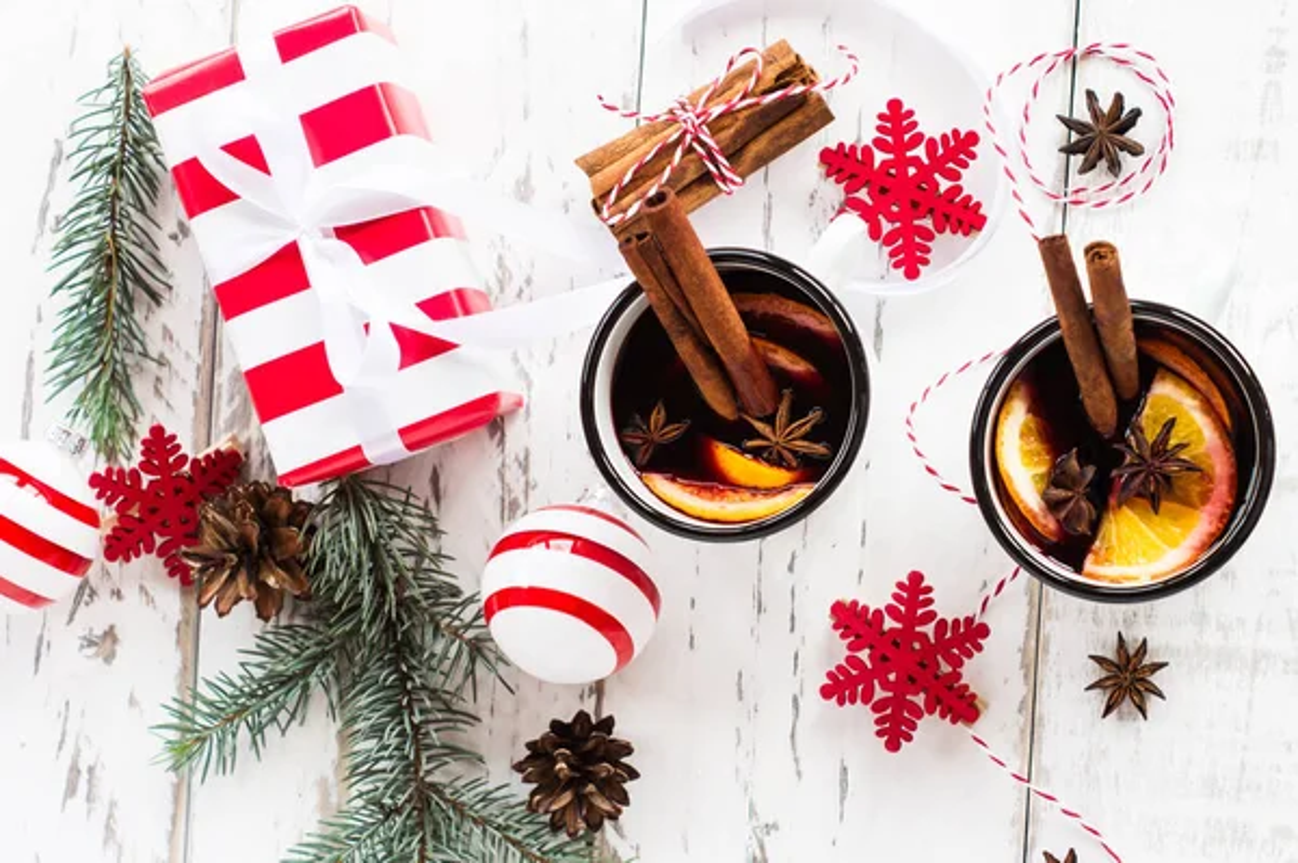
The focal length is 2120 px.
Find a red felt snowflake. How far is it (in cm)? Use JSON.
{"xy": [907, 187], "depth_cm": 68.2}
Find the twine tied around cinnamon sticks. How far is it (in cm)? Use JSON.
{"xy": [712, 133], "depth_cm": 67.0}
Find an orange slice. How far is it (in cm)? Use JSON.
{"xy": [1182, 505], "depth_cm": 61.4}
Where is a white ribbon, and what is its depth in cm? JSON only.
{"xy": [342, 267], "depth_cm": 67.1}
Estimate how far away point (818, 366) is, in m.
0.632
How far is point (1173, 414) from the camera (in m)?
0.614
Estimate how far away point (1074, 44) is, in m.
0.681
